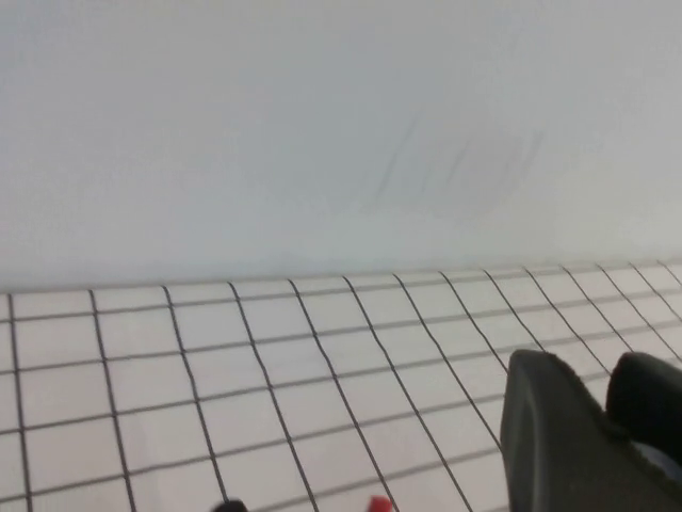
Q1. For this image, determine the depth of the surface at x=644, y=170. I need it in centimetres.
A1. 57.2 centimetres

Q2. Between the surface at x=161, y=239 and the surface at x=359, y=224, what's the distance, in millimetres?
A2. 150 millimetres

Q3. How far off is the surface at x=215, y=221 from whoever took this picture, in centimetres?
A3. 44.5 centimetres

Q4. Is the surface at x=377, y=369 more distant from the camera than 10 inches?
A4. yes

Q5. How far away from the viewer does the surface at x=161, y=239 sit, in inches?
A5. 17.4 inches

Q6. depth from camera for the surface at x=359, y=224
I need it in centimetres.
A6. 49.9 centimetres

